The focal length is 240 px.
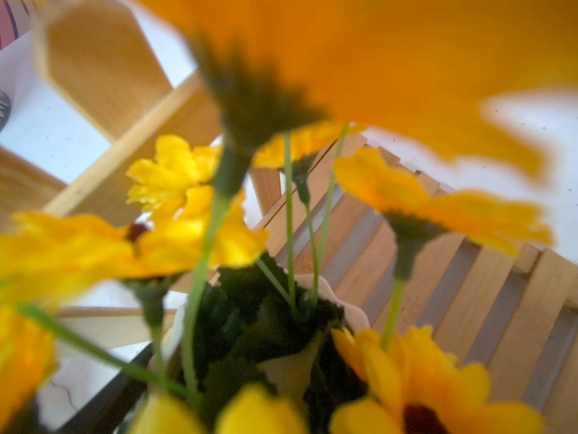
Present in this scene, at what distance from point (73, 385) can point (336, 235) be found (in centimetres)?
22.1

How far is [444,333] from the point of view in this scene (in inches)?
6.27

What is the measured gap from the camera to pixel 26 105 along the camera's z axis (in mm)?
260

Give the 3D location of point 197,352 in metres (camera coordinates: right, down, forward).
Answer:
(-0.032, 0.044, 0.083)

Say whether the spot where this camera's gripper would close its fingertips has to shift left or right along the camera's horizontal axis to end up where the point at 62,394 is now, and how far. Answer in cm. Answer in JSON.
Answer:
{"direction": "left", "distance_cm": 15.9}

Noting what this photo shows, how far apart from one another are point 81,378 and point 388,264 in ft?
0.781

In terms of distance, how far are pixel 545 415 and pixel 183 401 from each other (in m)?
0.199

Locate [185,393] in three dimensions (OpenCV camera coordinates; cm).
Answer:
(-2.9, 4.6, 6.6)

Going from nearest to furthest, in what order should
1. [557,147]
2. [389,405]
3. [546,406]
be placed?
[389,405]
[546,406]
[557,147]

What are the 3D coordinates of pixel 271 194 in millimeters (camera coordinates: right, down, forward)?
(-13, -15, 172)

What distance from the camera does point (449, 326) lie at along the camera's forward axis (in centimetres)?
16.1

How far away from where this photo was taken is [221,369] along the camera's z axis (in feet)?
0.262

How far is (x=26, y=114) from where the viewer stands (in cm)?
25.5

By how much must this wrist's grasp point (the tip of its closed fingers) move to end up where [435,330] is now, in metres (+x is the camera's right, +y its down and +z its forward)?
(0.099, 0.017, 0.067)

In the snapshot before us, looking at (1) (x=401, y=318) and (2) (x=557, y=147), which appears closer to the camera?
(1) (x=401, y=318)

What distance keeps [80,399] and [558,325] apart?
33.1 centimetres

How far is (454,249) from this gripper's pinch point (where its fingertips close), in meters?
0.149

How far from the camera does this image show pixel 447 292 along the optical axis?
0.175 m

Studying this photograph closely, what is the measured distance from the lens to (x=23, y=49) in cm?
29.1

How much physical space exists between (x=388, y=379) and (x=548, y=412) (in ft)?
0.510

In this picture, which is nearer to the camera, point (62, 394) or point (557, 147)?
point (62, 394)

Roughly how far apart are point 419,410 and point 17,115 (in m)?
0.423

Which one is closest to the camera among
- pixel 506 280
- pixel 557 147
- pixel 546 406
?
pixel 546 406

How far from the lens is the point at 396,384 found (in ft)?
0.217

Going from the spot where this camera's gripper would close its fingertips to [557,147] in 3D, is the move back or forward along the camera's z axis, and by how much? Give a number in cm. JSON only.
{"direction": "forward", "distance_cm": 12.7}

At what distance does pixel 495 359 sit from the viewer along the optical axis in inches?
6.18
